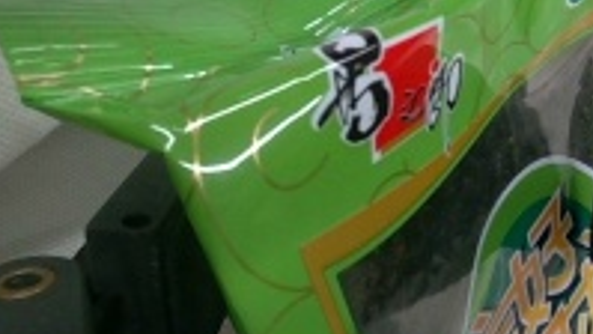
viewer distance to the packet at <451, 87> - 6.3 cm
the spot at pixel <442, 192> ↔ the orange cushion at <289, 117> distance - not found
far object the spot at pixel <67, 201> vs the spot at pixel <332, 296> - the spot at pixel <67, 201>
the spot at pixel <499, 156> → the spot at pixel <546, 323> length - 3.1 cm
